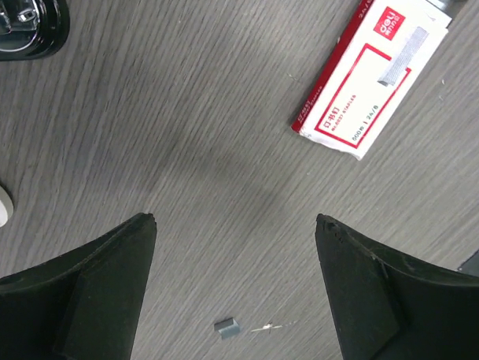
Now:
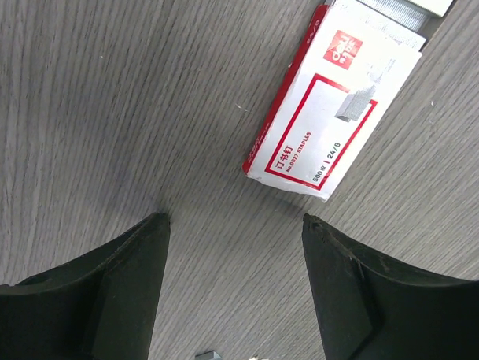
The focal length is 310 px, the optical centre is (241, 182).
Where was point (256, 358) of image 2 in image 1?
[270, 325]
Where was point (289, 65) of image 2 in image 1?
[338, 40]
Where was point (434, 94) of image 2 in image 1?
[445, 73]
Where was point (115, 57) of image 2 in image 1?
[191, 22]
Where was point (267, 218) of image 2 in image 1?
[299, 181]
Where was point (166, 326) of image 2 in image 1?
[192, 292]
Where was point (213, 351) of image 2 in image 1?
[232, 319]
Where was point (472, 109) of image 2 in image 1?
[472, 88]
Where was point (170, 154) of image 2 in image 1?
[224, 116]
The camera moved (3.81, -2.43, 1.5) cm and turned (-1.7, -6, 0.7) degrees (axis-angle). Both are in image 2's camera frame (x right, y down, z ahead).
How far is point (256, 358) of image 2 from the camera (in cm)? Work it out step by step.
Match in image 1: (270, 325)
Lens distortion: small
With the camera's turn undone = (270, 325) rotated by (1.7, 6, -0.7) degrees = (304, 316)
Parallax in x = 304 - 256 = 48 px
Pixels from centre = 304 - 241 = 63 px
Depth = (focal length * move right - pixels from centre * move ahead) / parallax = (310 * 3.81 - 63 * 1.5) / 48 = (1181.1 - 94.5) / 48 = 1086.6 / 48 = 22.6 cm
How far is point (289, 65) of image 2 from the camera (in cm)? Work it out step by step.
Match in image 1: (338, 40)
Lens distortion: small
With the camera's turn undone = (338, 40) rotated by (1.7, 6, -0.7) degrees = (375, 21)
Parallax in x = 375 - 289 = 86 px
Pixels from centre = 375 - 241 = 134 px
Depth = (focal length * move right - pixels from centre * move ahead) / parallax = (310 * 3.81 - 134 * 1.5) / 86 = (1181.1 - 201) / 86 = 980.1 / 86 = 11.4 cm
